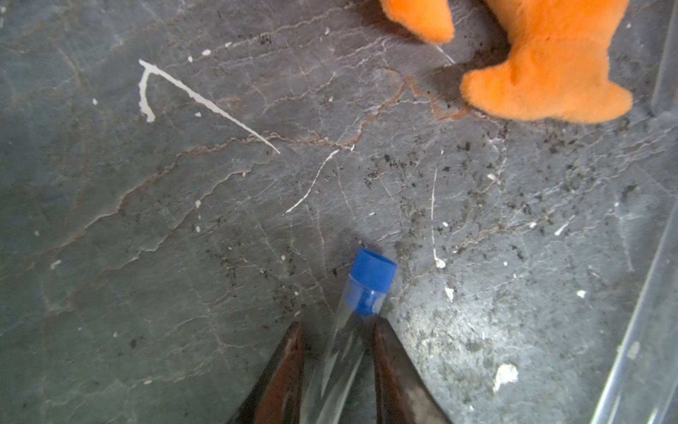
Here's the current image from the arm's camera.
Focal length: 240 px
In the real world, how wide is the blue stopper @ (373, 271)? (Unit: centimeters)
1.6 cm
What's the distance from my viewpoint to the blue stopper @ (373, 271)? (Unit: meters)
0.087 m
